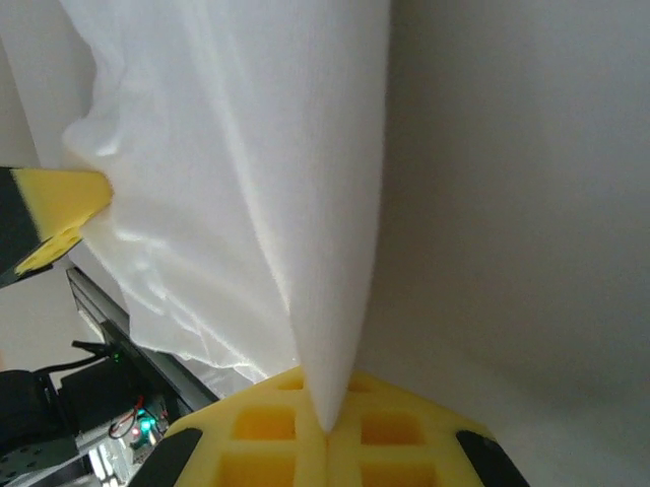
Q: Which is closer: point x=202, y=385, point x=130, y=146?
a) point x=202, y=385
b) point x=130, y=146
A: b
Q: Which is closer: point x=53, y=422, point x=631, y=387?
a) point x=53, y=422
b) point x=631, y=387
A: b
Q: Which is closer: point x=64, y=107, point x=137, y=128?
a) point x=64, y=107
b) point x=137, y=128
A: b
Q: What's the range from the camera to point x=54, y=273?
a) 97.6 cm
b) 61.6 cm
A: b
